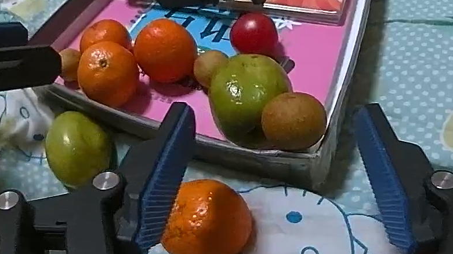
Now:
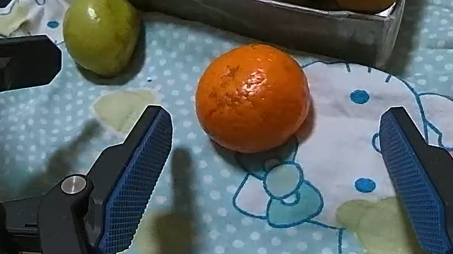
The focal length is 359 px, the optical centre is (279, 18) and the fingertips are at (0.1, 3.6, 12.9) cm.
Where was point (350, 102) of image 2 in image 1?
[285, 221]
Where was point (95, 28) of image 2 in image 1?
[71, 155]
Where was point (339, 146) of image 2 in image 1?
out of view
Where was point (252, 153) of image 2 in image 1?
out of view
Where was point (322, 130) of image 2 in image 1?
[263, 245]
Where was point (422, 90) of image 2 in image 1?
[351, 210]
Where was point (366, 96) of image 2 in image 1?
[300, 217]
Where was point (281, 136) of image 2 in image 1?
[228, 253]
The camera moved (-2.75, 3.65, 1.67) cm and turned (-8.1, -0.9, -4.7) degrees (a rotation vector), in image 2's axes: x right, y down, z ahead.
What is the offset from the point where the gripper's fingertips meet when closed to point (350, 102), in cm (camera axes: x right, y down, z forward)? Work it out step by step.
Match in image 1: (285, 221)
Lens distortion: significant, but it mostly cancels in the depth
Corrected for the turn = (285, 221) rotated by (8.1, 0.9, 4.7) degrees = (276, 159)
Disparity in x = 276 - 350 = -74 px
Pixels from centre = 276 - 279 = -3 px
Depth = (focal length * move right - pixels from centre * move ahead) / disparity = (359 * (-2.75) - (-3) * 1.67) / (-74) = (-987.25 - (-5.01)) / (-74) = -982.24 / (-74) = 13.3 cm
Right of the camera = (x - centre x) * depth / focal length = (350 - 279) * 13.3 / 359 = 2.6 cm
Down from the camera = (y - centre y) * depth / focal length = (102 - 18) * 13.3 / 359 = 3.1 cm
Offset = (right, down, depth) - fingertips = (2.6, 3.1, 13.3) - (0.1, 3.6, 12.9) = (2.5, -0.5, 0.4) cm
Between the fingers? maybe
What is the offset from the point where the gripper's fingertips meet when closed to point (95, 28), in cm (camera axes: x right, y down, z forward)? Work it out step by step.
Match in image 1: (71, 155)
Lens distortion: too large to triangulate
Estimated depth ~ 15.0 cm
Right of the camera ~ -8.5 cm
Down from the camera ~ 0.5 cm
Offset = (right, down, depth) - fingertips = (-8.5, 0.5, 15.0) - (0.1, 3.6, 12.9) = (-8.6, -3.1, 2.1) cm
Between the fingers? no
